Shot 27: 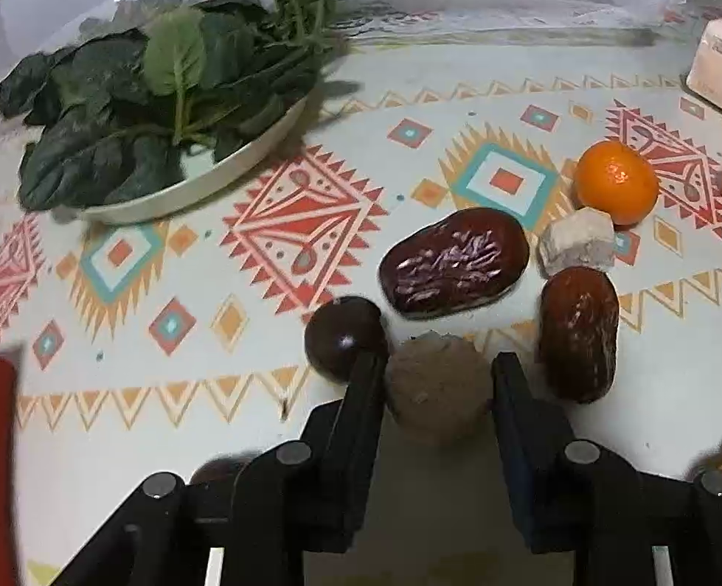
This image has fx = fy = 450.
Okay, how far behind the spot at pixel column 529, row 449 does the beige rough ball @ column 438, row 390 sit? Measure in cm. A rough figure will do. Estimated 3 cm.
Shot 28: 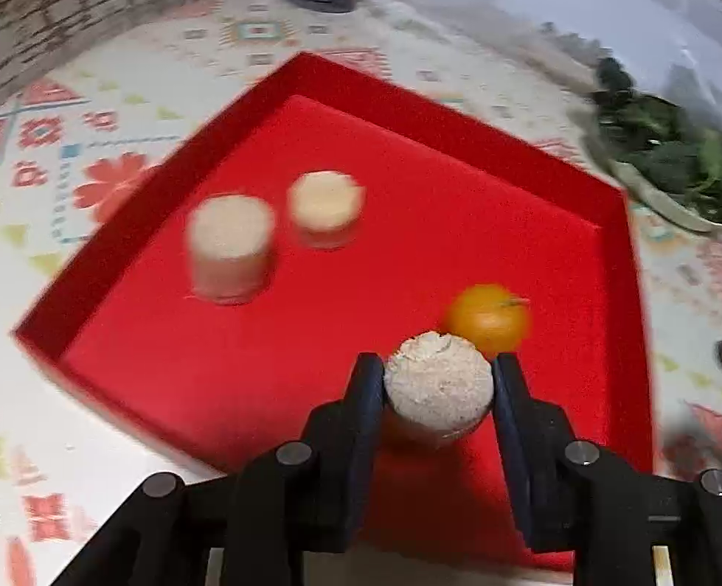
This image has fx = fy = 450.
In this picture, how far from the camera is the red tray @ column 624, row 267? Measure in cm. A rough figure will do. 22 cm, roughly.
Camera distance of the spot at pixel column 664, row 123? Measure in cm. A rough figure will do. That's 30 cm.
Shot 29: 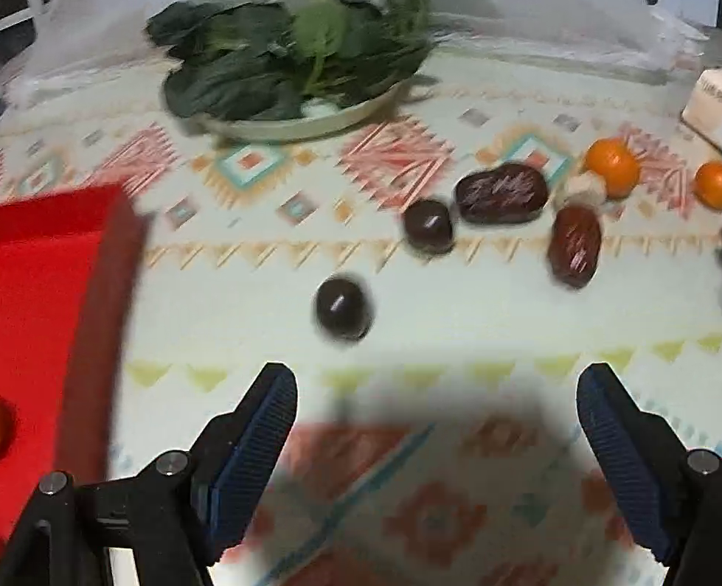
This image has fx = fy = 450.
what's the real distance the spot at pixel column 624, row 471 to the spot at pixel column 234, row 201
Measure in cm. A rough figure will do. Roughly 24 cm.
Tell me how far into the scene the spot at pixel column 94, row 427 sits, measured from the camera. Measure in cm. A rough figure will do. Roughly 17 cm.
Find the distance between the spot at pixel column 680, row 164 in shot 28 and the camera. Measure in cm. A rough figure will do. The spot at pixel column 680, row 164 in shot 28 sits about 28 cm away.
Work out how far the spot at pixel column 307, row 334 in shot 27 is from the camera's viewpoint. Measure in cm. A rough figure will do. About 14 cm from the camera.
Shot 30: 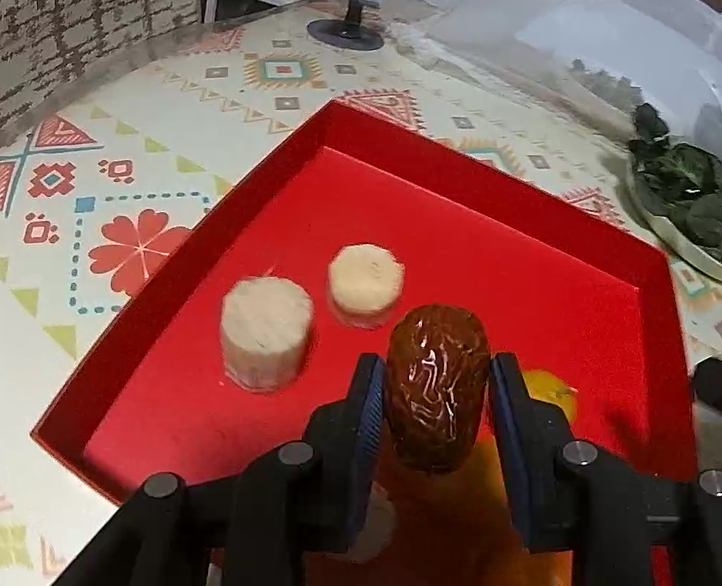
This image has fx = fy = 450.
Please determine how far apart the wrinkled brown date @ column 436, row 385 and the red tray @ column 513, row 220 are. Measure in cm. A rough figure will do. About 18 cm.
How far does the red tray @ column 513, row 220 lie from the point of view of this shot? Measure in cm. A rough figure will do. 26 cm, roughly.
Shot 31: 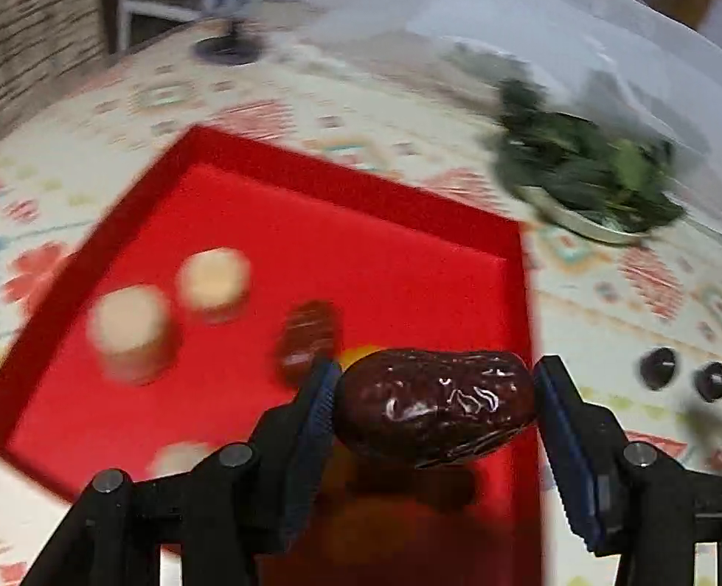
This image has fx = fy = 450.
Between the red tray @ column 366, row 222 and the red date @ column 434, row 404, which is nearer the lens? The red date is closest.
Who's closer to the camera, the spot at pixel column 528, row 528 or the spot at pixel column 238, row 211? Looks like the spot at pixel column 528, row 528.
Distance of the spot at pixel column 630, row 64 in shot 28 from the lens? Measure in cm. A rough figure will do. Looks like 45 cm.
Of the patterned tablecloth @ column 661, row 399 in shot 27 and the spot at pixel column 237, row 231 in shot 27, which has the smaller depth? The patterned tablecloth @ column 661, row 399 in shot 27, I think.
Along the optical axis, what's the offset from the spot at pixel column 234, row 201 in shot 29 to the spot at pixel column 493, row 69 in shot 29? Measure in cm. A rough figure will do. Estimated 9 cm.
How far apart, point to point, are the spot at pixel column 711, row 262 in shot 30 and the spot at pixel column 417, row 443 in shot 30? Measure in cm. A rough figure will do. ~32 cm
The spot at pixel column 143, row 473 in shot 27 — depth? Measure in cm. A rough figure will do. It's about 14 cm away.
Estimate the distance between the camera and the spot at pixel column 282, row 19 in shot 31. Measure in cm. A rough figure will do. Approximately 52 cm.
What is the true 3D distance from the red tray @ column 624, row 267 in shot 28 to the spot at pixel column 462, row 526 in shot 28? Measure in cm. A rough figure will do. It comes to 17 cm.
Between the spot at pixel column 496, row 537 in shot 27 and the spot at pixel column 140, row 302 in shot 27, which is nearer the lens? The spot at pixel column 496, row 537 in shot 27 is closest.
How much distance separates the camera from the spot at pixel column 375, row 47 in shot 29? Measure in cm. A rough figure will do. Roughly 26 cm.
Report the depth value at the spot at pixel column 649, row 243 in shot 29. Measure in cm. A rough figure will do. 22 cm from the camera.
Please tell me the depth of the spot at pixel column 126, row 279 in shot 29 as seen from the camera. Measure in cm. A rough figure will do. The depth is 21 cm.
